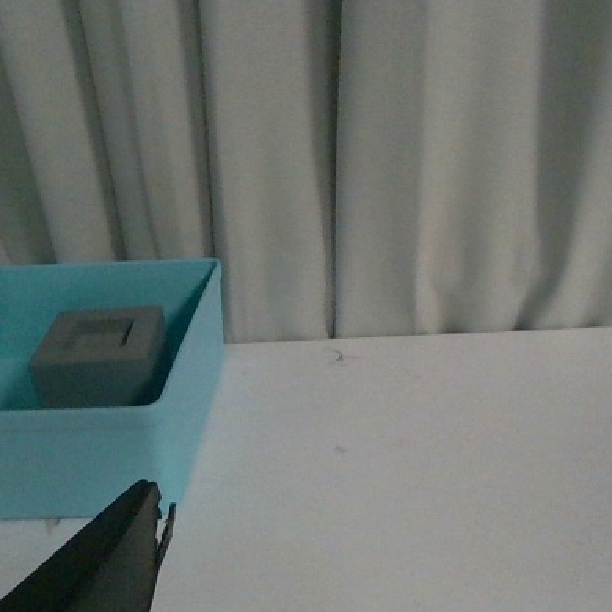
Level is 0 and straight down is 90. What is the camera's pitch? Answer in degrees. approximately 28 degrees
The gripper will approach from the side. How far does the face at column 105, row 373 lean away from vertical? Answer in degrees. approximately 3 degrees
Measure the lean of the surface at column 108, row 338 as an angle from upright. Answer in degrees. approximately 85 degrees
